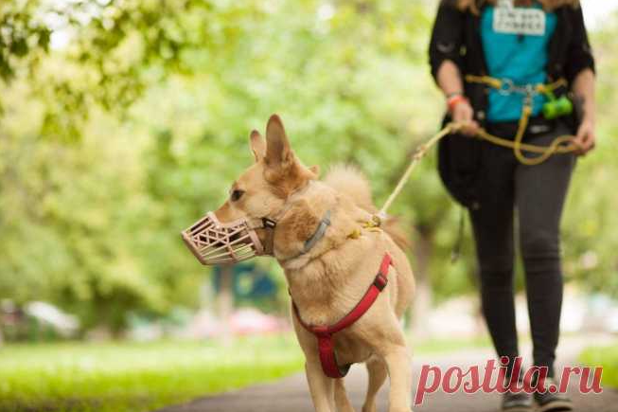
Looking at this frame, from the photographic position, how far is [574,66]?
1160cm

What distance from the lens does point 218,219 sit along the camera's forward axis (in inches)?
323

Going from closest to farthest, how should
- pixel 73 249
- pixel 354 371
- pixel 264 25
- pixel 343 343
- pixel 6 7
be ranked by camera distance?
1. pixel 343 343
2. pixel 6 7
3. pixel 354 371
4. pixel 264 25
5. pixel 73 249

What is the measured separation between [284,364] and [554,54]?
1594cm

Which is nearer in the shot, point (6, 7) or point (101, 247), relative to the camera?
point (6, 7)

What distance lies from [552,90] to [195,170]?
42704mm

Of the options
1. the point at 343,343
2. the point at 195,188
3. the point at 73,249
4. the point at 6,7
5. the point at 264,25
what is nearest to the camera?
the point at 343,343

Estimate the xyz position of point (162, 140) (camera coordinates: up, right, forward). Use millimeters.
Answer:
(2468, -5544, 69440)

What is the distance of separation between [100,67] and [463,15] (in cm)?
592

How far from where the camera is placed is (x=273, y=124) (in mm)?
8094

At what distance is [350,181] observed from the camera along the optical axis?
31.1 ft

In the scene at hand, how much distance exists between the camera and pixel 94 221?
70.2m

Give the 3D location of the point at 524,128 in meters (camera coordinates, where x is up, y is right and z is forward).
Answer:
(0.47, 1.31, 11.16)

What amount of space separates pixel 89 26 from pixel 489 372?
5.86 meters

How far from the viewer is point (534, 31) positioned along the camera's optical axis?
1120cm

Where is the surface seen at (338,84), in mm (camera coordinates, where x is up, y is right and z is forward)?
(2893, 701, 43876)

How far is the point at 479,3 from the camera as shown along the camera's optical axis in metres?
11.4

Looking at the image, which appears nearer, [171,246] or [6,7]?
[6,7]

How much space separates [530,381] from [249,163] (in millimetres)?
38153

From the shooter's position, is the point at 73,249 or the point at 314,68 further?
the point at 73,249

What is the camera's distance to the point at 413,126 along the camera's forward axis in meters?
47.1

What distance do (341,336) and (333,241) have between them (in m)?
0.43

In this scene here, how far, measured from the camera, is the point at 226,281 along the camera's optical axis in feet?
207
